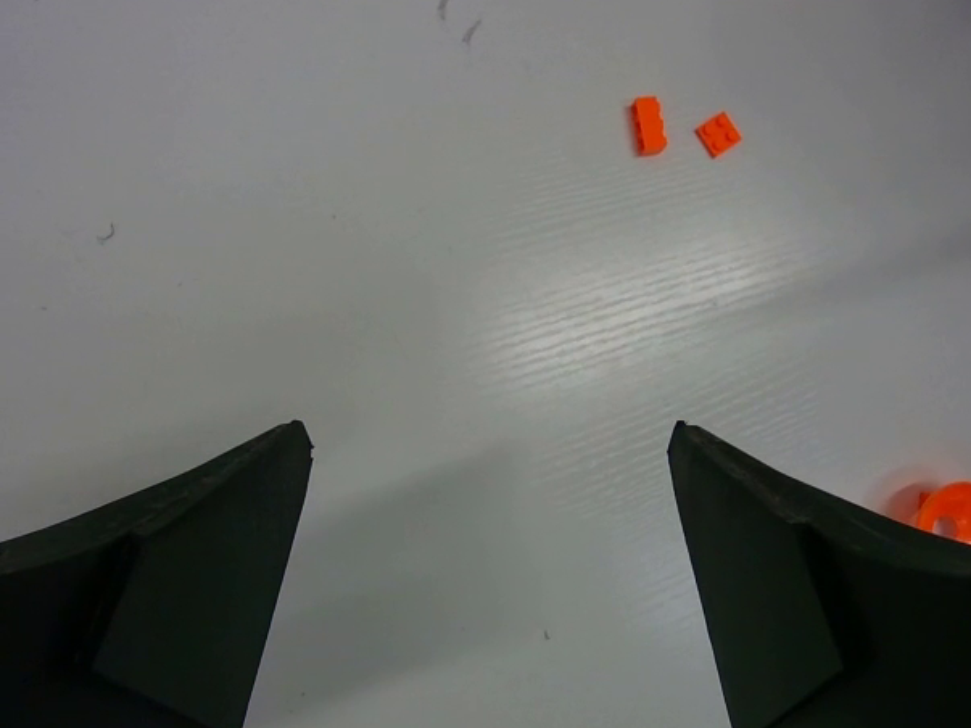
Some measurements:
> Is the small orange two-stud brick at (718, 132) less than 90 mm from where the fingers end? (yes/no)
No
